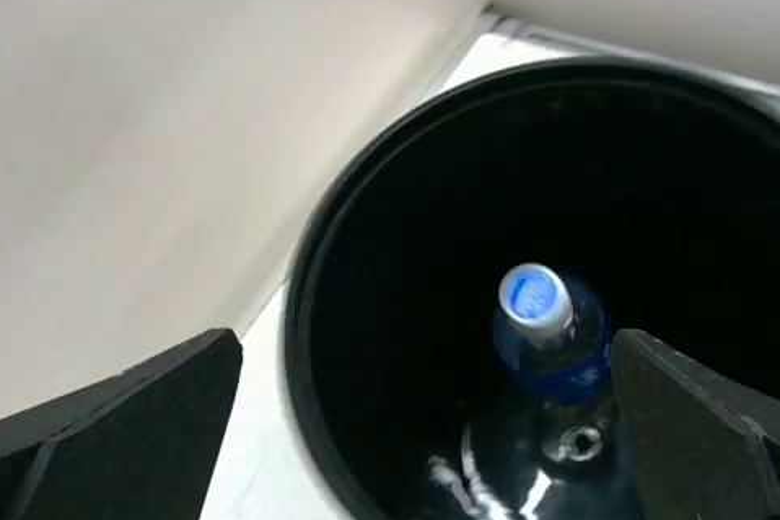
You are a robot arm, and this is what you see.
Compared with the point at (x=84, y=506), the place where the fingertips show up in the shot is higher.
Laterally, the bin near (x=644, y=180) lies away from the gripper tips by 99 millimetres right.
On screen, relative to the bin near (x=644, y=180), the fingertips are lower.
